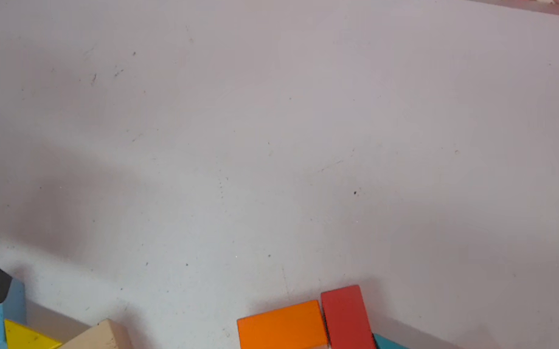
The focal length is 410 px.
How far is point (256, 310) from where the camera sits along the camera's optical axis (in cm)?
31.9

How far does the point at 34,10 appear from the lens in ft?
1.807

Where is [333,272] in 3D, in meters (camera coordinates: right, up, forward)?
(0.043, -0.076, 0.329)

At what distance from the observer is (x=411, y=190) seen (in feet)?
1.177

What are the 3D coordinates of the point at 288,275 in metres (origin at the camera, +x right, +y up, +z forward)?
(0.007, -0.079, 0.331)

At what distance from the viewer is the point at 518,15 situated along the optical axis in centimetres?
45.0

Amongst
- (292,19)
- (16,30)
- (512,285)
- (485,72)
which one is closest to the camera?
(512,285)

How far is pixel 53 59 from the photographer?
19.60 inches

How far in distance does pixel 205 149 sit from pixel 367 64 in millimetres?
186

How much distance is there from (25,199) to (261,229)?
23.9 cm

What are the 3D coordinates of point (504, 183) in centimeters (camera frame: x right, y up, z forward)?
(19.1, -0.9, 35.2)

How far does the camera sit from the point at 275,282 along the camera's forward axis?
33.0 cm

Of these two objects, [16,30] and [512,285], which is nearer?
[512,285]

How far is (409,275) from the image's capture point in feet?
1.051

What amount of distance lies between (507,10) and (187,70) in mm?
346

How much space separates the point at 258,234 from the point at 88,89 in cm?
26.3

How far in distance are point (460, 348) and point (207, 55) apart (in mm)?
369

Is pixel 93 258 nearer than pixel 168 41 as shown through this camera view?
Yes

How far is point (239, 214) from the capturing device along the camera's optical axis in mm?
365

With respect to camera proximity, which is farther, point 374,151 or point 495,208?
point 374,151

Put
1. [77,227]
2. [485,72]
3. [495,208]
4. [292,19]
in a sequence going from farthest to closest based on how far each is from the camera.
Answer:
[292,19]
[485,72]
[77,227]
[495,208]

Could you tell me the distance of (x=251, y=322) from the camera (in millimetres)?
285

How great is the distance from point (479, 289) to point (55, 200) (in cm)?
38.5
